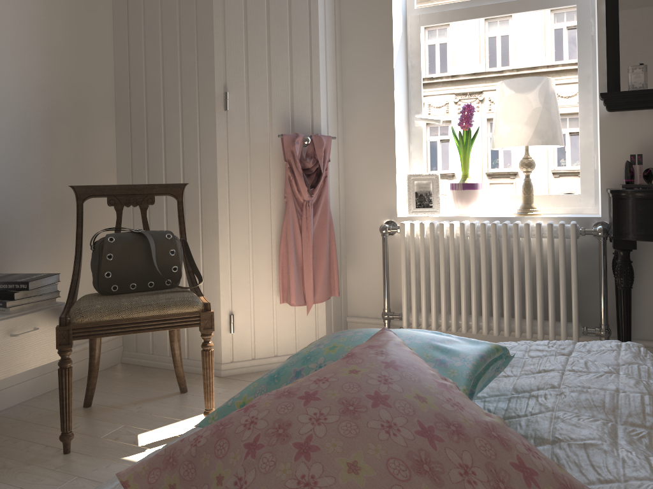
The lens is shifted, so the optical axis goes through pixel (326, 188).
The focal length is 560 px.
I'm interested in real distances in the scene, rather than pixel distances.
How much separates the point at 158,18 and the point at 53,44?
1.60 feet

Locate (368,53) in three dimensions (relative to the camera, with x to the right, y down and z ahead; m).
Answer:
(0.22, -0.71, 2.96)

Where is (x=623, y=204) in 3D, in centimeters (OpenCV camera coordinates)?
(115, 6, 217)

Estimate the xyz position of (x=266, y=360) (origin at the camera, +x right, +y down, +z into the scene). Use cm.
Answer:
(-28, 82, 266)

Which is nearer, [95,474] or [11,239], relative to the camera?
[95,474]

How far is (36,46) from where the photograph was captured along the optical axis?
243 cm

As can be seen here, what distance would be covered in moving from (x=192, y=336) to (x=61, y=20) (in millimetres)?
1571

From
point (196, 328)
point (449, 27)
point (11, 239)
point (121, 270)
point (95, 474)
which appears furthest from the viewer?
point (449, 27)

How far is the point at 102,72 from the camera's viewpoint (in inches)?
109

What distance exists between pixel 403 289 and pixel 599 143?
1.14m

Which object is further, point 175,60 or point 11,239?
point 175,60

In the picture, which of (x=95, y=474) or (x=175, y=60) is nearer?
(x=95, y=474)

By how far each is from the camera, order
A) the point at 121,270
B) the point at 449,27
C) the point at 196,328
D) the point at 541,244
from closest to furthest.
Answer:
the point at 121,270, the point at 541,244, the point at 196,328, the point at 449,27

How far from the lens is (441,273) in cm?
266

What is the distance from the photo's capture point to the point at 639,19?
8.02 ft

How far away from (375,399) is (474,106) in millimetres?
2499

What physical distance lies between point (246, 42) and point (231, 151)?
1.71 feet

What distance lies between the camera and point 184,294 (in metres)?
2.06

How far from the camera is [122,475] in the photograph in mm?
602

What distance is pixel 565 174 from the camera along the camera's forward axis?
9.24 ft

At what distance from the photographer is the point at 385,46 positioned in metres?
2.92

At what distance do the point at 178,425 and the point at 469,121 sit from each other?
1.91 meters

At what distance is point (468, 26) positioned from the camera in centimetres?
300
